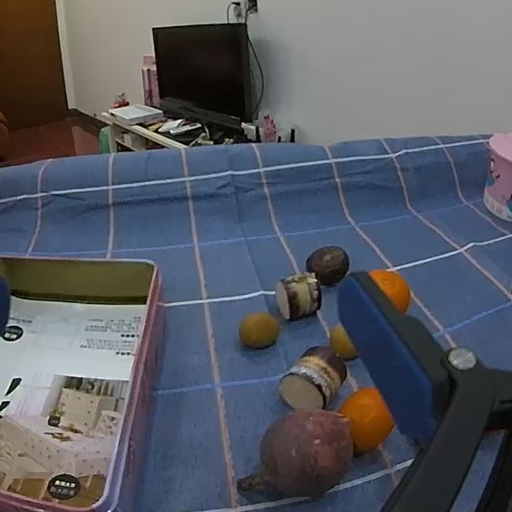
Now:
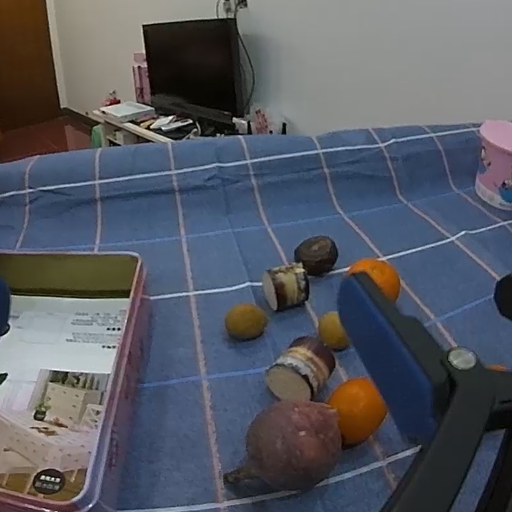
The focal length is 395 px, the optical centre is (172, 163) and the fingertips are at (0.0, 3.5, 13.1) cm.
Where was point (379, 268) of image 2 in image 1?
[389, 279]
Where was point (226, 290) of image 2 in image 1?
[239, 298]
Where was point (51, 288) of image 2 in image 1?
[65, 294]
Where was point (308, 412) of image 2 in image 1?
[322, 421]
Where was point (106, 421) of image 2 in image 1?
[124, 429]
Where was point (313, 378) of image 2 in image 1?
[326, 388]
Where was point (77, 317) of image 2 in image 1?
[91, 323]
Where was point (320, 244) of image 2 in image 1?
[332, 254]
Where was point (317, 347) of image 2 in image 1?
[330, 357]
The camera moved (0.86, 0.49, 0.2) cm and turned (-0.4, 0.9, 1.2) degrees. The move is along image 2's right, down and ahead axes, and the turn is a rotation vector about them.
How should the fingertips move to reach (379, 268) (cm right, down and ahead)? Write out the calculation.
In image 1: (389, 279)
Lens distortion: too large to triangulate
Depth ≈ 25.9 cm
Right of the camera ≈ 15.5 cm
Down from the camera ≈ 7.9 cm
From the fingertips = (right, down, depth) - fingertips = (15.5, 7.9, 25.9) - (0.0, 3.5, 13.1) = (15.5, 4.4, 12.8) cm
Would closing now pinch that exact spot? no
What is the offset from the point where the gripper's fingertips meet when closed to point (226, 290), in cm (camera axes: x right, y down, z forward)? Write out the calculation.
In image 1: (239, 298)
Lens distortion: small
Without the rotation = (239, 298) rotated by (0.4, -0.9, -1.2) degrees = (235, 293)
Parallax in x = 235 - 226 = 9 px, too small to triangulate
Depth ≈ 31.4 cm
Right of the camera ≈ 4.5 cm
Down from the camera ≈ 10.5 cm
From the fingertips = (right, down, depth) - fingertips = (4.5, 10.5, 31.4) - (0.0, 3.5, 13.1) = (4.5, 7.0, 18.3) cm
Would closing now pinch that exact spot? no
